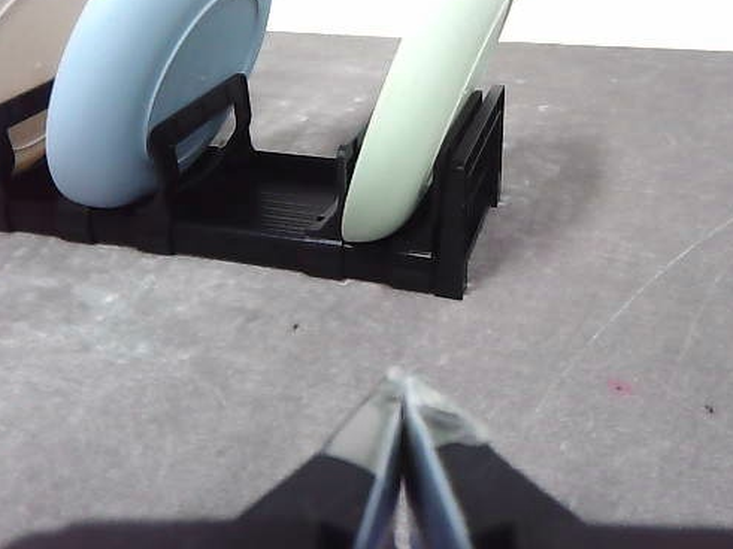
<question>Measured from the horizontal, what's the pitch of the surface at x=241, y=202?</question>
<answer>approx. 4°</answer>
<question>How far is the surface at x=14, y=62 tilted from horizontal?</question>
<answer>approx. 67°</answer>
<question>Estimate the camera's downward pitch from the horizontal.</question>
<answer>approx. 35°</answer>
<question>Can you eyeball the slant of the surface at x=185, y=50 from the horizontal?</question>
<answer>approx. 62°</answer>
